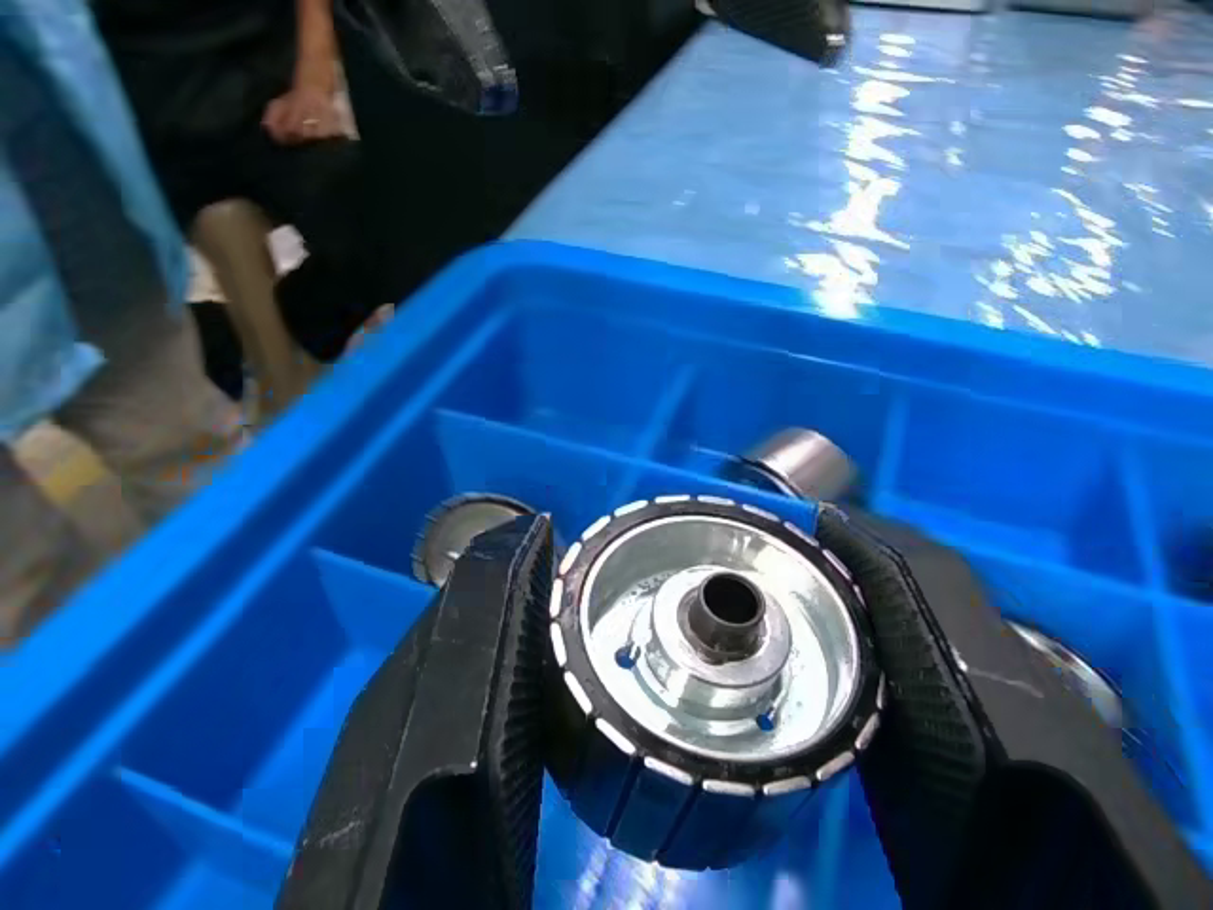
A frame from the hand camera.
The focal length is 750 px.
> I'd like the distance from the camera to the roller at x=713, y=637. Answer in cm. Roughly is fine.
about 7 cm
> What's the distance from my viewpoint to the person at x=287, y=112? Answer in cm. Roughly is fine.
about 91 cm
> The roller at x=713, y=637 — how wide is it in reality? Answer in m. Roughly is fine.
about 0.03 m
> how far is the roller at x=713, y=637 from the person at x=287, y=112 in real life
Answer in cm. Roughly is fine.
about 101 cm
